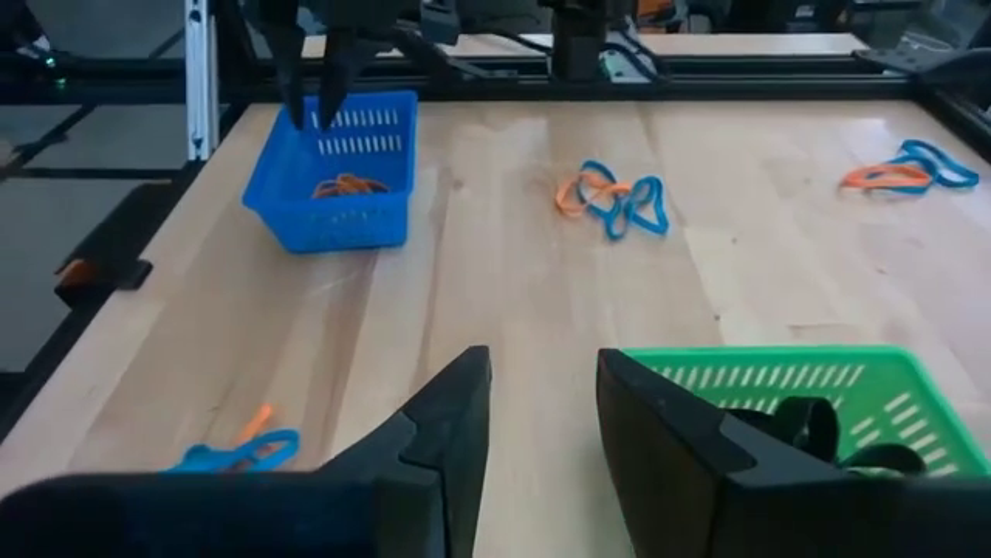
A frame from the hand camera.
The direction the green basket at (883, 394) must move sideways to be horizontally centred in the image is left.
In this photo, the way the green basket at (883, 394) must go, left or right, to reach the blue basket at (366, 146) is left.
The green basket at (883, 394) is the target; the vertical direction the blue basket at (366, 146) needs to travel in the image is down.
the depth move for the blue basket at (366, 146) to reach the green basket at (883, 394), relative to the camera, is closer
